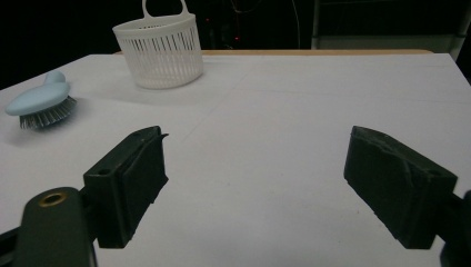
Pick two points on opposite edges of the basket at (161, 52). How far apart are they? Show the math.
True span ≈ 12.1 cm
Opposite edges: (121, 50), (198, 36)
Apparent span = √((198 − 121)² + (50 − 36)²) = 78 px
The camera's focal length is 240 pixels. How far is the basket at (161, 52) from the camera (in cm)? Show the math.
Distance = focal length × true span ÷ apparent span = 240 × 12.1 ÷ 78 = 37.2 cm
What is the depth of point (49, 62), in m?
1.16
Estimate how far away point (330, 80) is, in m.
0.34
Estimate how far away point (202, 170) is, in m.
0.22
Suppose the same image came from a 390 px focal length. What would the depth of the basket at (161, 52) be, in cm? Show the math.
Distance = focal length × true span ÷ apparent span = 390 × 12.1 ÷ 78 = 60.5 cm
